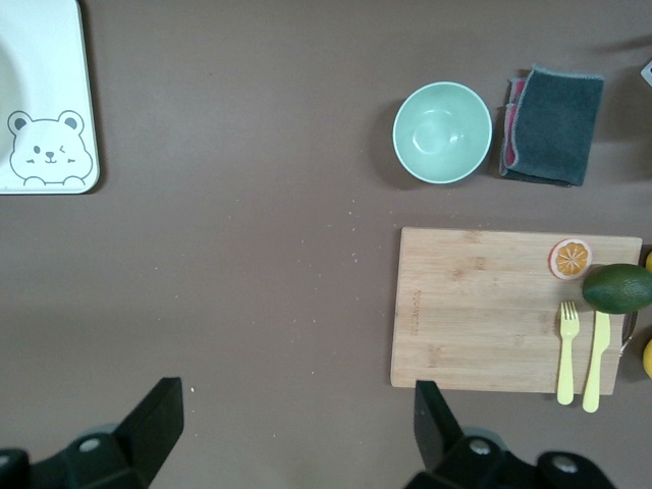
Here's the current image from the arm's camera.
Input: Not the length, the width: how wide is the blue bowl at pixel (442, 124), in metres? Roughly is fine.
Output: approximately 0.12 metres
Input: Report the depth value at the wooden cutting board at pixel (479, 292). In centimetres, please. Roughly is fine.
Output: approximately 56 centimetres
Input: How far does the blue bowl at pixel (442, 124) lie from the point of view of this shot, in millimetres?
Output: approximately 512 millimetres
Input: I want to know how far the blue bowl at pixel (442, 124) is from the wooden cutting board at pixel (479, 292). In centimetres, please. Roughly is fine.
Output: approximately 24 centimetres
